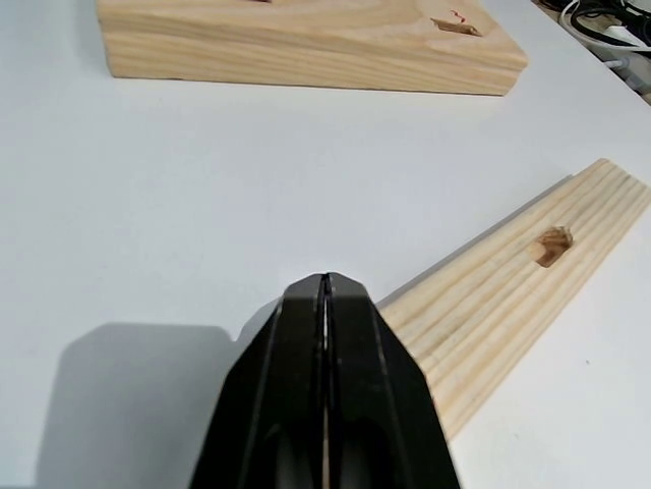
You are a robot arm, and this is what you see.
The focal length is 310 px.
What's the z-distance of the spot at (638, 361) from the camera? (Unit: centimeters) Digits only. 13.6
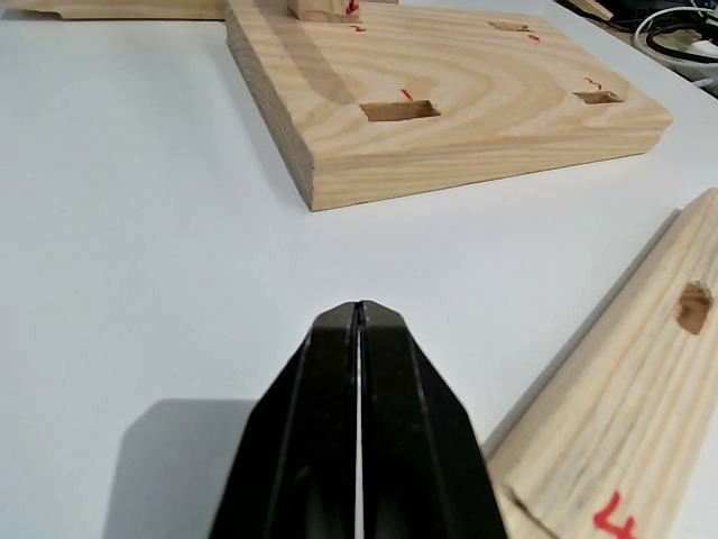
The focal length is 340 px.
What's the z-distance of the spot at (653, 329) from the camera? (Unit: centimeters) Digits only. 11.5
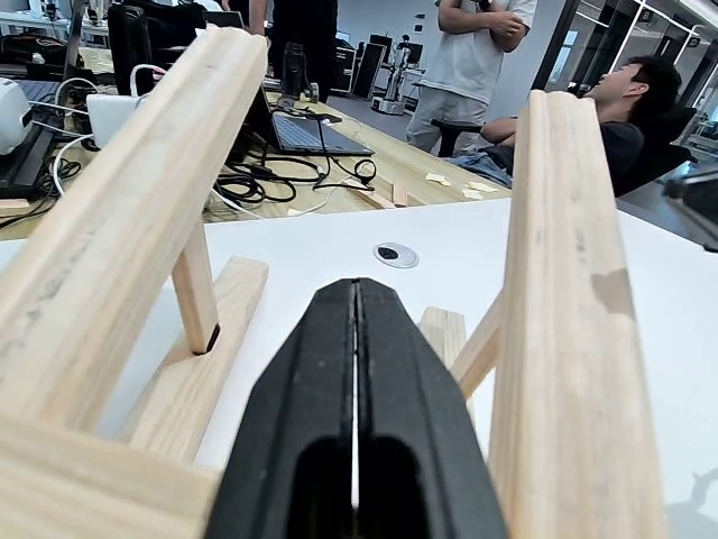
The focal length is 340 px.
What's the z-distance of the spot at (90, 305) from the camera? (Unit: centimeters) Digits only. 9.5
